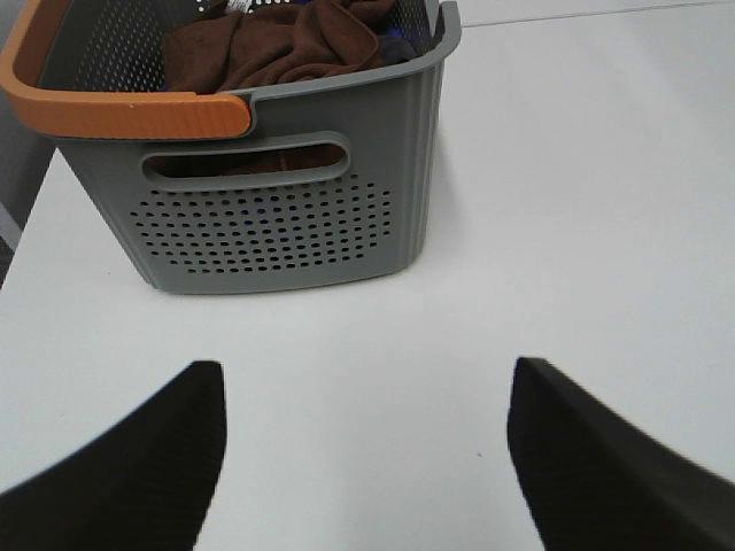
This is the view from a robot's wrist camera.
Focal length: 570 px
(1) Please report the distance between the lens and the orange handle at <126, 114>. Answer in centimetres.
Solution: 30.1 cm
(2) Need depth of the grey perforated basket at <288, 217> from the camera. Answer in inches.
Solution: 15.0 in
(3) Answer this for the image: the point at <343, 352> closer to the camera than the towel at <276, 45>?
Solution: yes
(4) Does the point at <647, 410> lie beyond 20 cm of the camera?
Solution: yes
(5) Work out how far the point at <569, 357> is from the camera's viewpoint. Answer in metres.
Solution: 0.407 m
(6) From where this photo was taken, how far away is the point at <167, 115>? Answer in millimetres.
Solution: 298 mm
